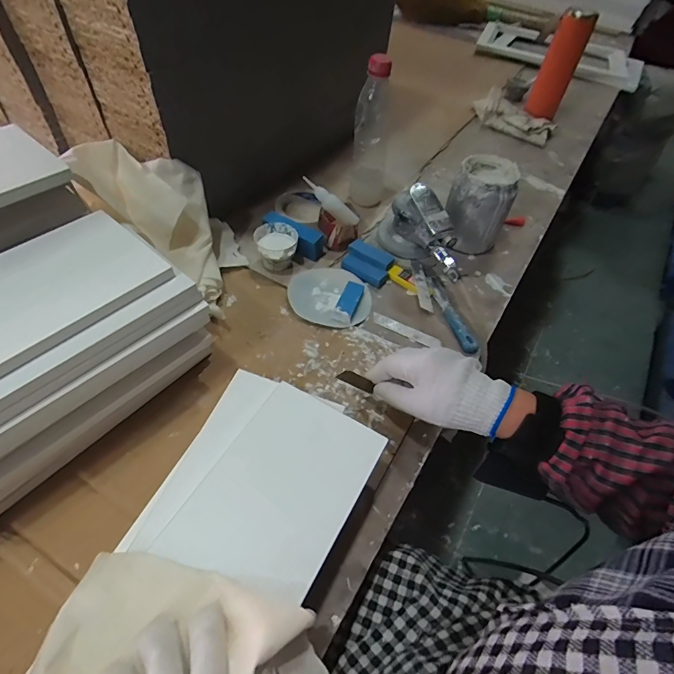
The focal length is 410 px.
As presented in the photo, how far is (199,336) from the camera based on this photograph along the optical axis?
1.428ft

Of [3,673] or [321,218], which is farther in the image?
[321,218]

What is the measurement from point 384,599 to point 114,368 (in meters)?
0.357

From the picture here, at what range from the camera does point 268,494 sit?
0.369 metres

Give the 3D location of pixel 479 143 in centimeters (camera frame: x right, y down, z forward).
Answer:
(33.4, -45.4, 95.8)

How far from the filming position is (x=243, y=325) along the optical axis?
529 mm

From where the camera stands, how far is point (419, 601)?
1.278 feet

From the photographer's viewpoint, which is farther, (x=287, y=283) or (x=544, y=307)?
(x=544, y=307)

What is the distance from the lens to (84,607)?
280 millimetres

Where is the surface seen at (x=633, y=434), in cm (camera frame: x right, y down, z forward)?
(25.3, 8.3, 34.8)

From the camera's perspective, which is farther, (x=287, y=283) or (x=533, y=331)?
(x=533, y=331)

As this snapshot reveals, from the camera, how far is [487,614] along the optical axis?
1.256ft

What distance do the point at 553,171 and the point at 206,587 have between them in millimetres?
969

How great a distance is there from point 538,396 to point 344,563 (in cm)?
24.0

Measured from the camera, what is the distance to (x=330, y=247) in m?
0.636

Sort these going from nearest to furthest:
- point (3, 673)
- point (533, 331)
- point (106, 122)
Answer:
point (3, 673), point (106, 122), point (533, 331)

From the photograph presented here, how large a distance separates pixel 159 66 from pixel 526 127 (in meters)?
0.850

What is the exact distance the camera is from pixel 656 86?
208.3 centimetres

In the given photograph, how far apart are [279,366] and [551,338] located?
1.556m

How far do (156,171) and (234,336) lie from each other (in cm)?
24.3

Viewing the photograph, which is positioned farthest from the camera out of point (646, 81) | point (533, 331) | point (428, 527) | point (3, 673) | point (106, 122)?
point (646, 81)

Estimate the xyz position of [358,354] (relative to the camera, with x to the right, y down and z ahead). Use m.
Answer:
(0.027, 0.022, 0.514)

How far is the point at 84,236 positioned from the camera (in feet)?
1.534
